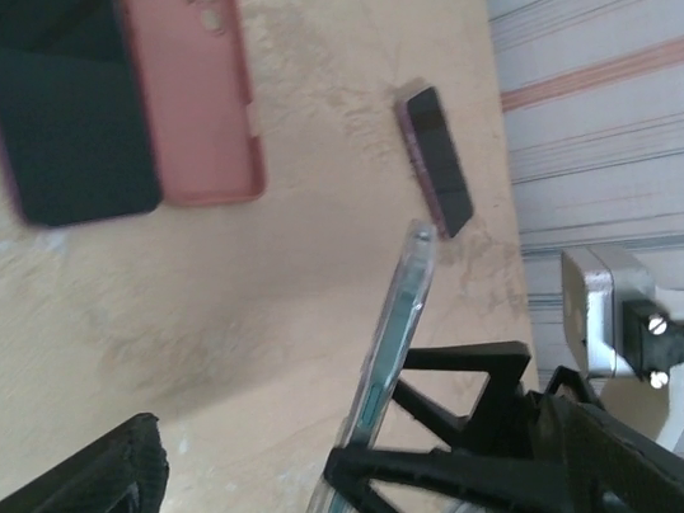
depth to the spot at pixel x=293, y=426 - 337 mm
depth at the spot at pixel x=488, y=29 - 641 mm
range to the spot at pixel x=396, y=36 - 474 mm
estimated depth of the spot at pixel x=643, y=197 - 621 mm
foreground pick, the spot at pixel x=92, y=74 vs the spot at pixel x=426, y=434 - The spot at pixel x=92, y=74
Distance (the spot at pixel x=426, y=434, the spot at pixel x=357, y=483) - 312 mm
